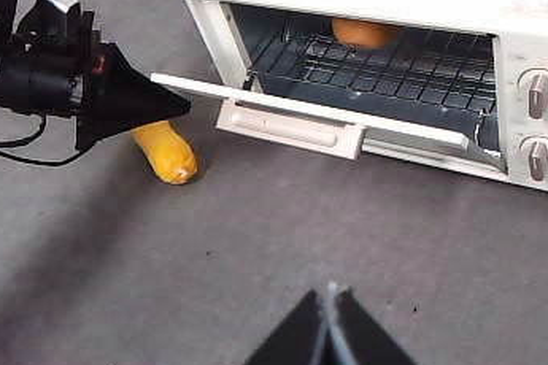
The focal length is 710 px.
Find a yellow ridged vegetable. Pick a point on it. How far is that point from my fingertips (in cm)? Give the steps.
Where the fingertips would meet: pixel (332, 306), depth ~ 13.4 cm
Yellow ridged vegetable: pixel (170, 156), depth ~ 74.5 cm
Forward = object depth - fingertip depth = 74.5 - 13.4 = 61.1 cm
Right of the fingertips ~ -16.9 cm
Down from the fingertips ~ -3.9 cm
Total distance = sqrt(forward**2 + right**2 + down**2) = sqrt(61.1**2 + (-16.9)**2 + (-3.9)**2) = 63.5 cm
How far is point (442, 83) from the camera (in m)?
0.709
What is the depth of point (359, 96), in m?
0.722
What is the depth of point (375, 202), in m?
0.699
